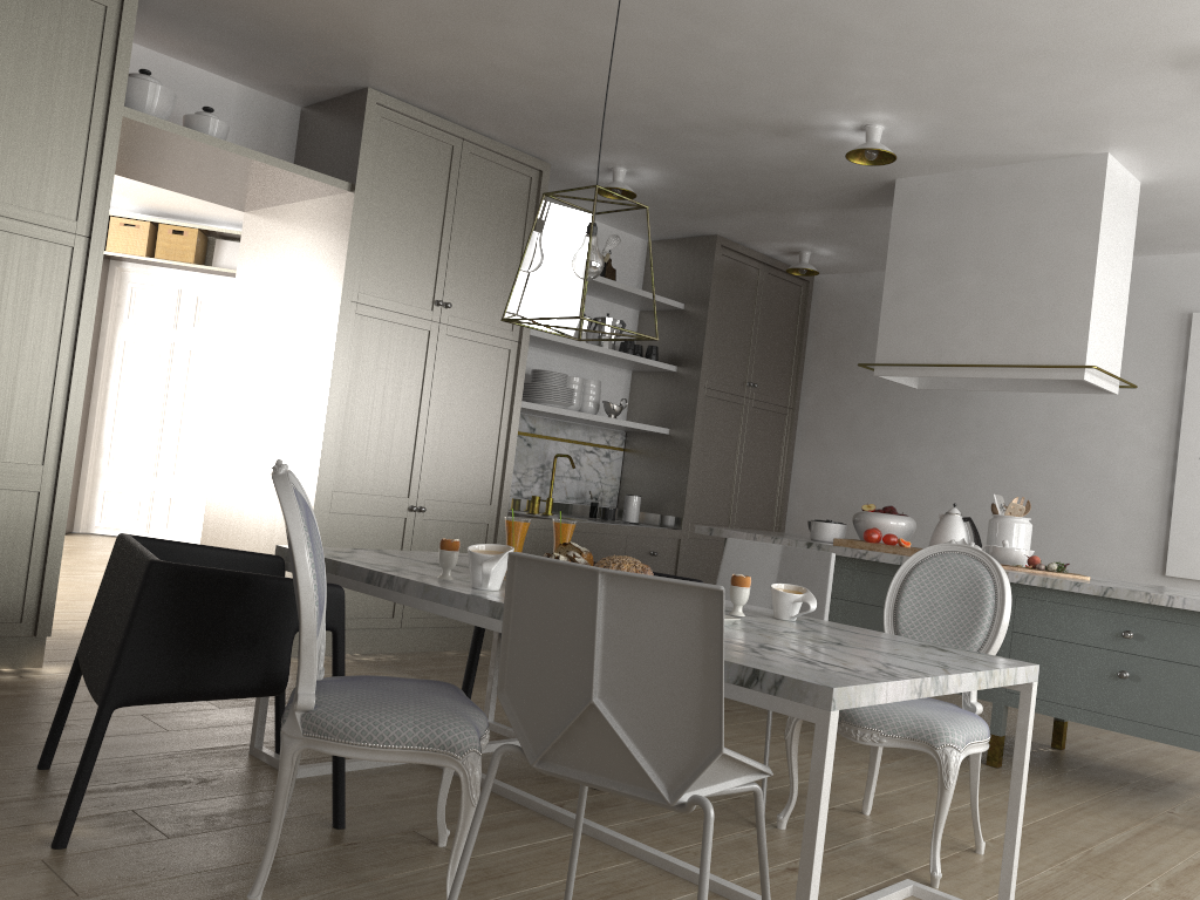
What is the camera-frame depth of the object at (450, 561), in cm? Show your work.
Opposite edges: (450, 538), (448, 579)
Actual span across the view ≈ 10.0 cm
Span in pixels = √((450 - 448)² + (579 - 538)²) = 41 px
Focal length ≈ 1040 px
Distance from the camera = focal length × actual span / span in pixels = 1040 × 10.0 / 41 = 253.7 cm
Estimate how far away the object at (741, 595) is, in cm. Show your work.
Opposite edges: (741, 573), (739, 617)
Actual span across the view ≈ 10.5 cm
Span in pixels = √((741 - 739)² + (617 - 573)²) = 44 px
Distance from the camera = focal length × actual span / span in pixels = 1040 × 10.5 / 44 = 248.2 cm
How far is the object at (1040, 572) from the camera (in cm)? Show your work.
Opposite edges: (1002, 567), (1090, 579)
Actual span across the view ≈ 34.3 cm
Span in pixels = √((1090 - 1002)² + (579 - 567)²) = 89 px
Distance from the camera = focal length × actual span / span in pixels = 1040 × 34.3 / 89 = 400.8 cm
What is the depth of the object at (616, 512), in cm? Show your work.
Opposite edges: (589, 506), (640, 509)
Actual span across the view ≈ 29.5 cm
Span in pixels = √((640 - 589)² + (509 - 506)²) = 51 px
Distance from the camera = focal length × actual span / span in pixels = 1040 × 29.5 / 51 = 601.6 cm
